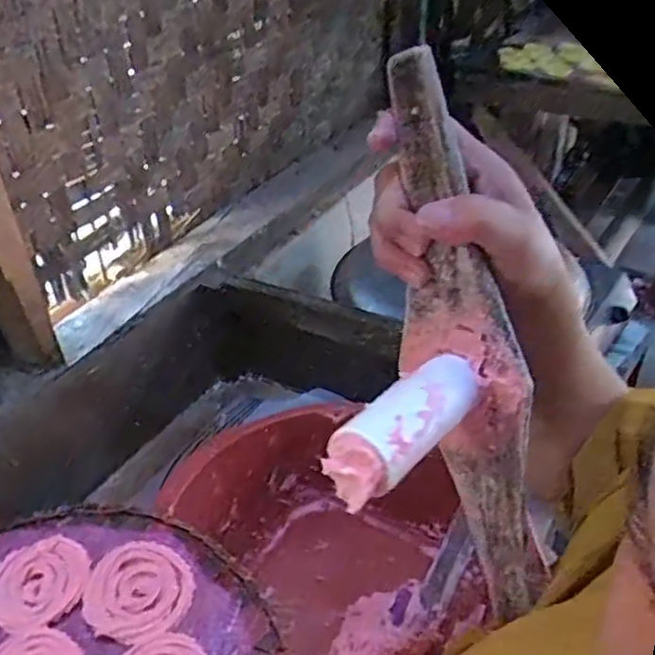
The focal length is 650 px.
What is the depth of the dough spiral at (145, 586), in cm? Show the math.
Opposite edges: (83, 594), (193, 594)
Physical size ≈ 8.7 cm
Size in pixels = 193 - 83 = 110 px
Depth = focal length · physical size / size in pixels = 650 · 8.7 / 110 = 51.4 cm
